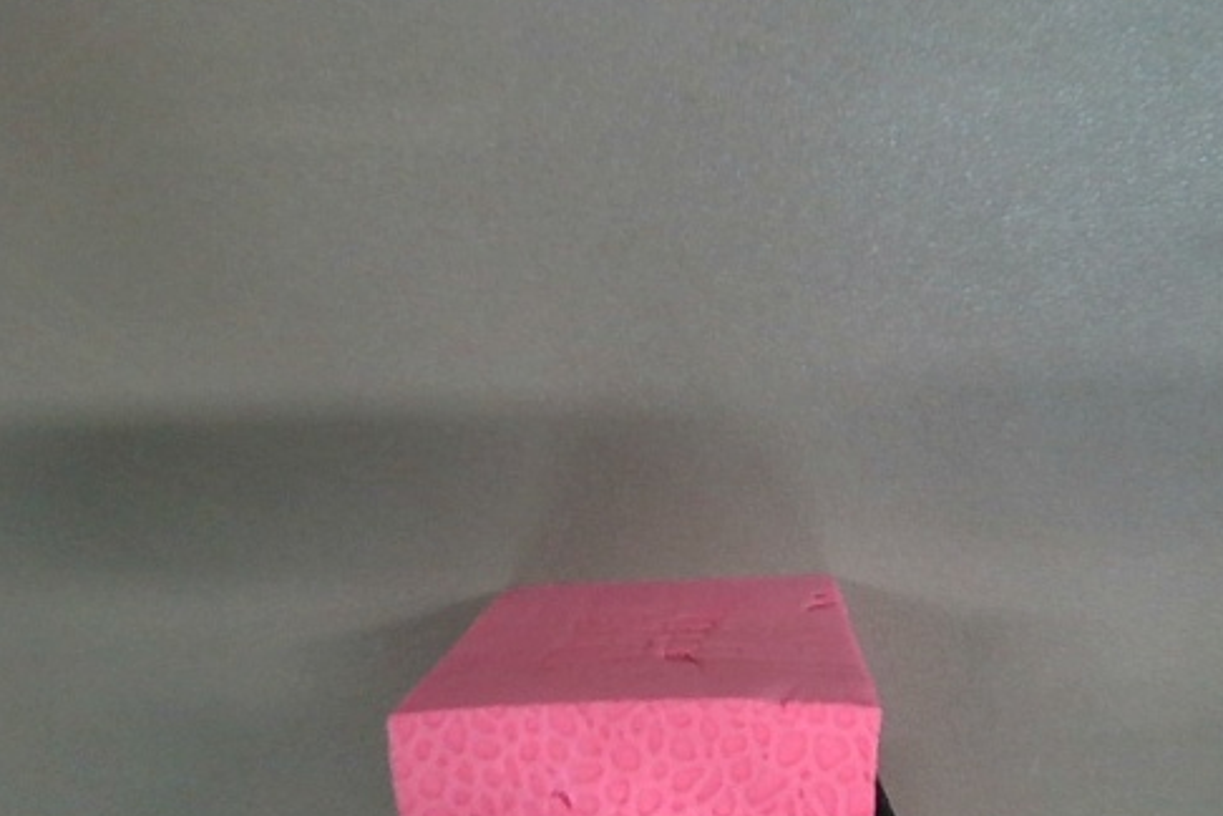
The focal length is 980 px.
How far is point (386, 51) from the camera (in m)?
0.164
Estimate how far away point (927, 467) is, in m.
0.174
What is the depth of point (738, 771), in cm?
12.0
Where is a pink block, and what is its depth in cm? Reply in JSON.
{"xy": [632, 766], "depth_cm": 12.0}
